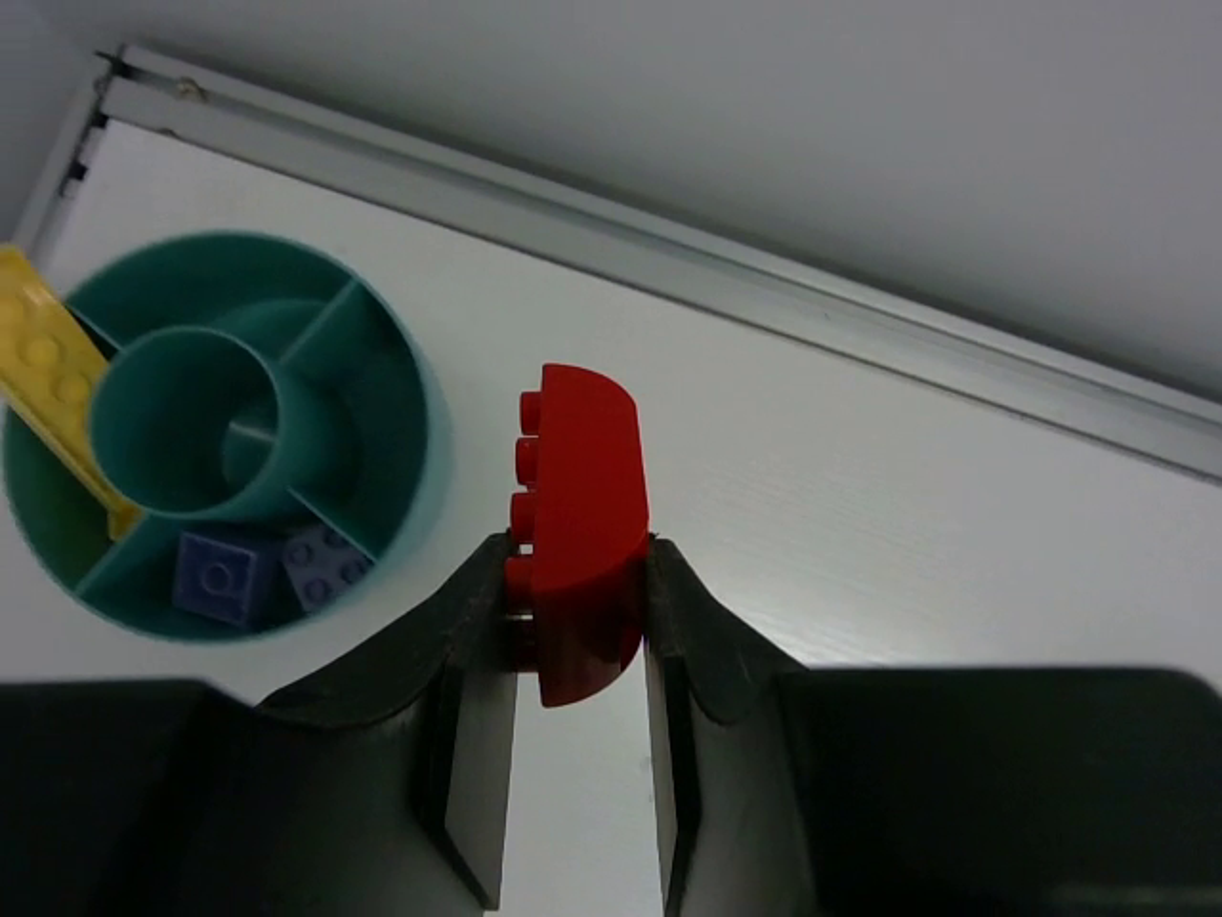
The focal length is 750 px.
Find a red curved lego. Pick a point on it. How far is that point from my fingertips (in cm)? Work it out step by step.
Where the fingertips would meet: pixel (584, 552), depth: about 14.9 cm
Red curved lego: pixel (583, 516), depth: about 13.1 cm
Forward = object depth - fingertip depth = 13.1 - 14.9 = -1.8 cm
Right of the fingertips: about 0.1 cm
Down from the fingertips: about -0.8 cm
Total distance = sqrt(forward^2 + right^2 + down^2) = sqrt((-1.8)^2 + 0.1^2 + (-0.8)^2) = 2.0 cm
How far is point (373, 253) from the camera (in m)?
0.371
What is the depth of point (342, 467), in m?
0.311
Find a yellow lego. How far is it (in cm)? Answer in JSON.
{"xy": [48, 363], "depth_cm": 25.7}
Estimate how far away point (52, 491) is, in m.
0.272
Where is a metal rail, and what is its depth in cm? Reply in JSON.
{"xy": [764, 287], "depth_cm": 40.0}
